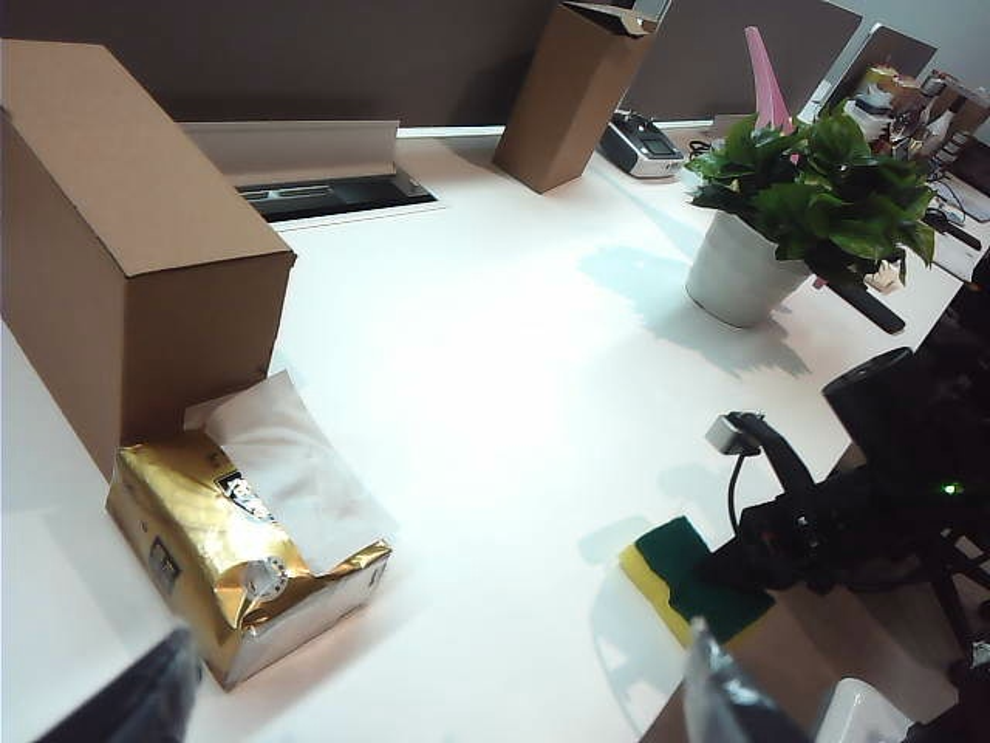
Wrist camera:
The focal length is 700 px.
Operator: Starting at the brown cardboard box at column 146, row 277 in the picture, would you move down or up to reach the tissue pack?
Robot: Down.
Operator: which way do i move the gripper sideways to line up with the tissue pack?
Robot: Left.
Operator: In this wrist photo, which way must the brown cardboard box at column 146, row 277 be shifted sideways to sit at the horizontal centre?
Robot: Right.
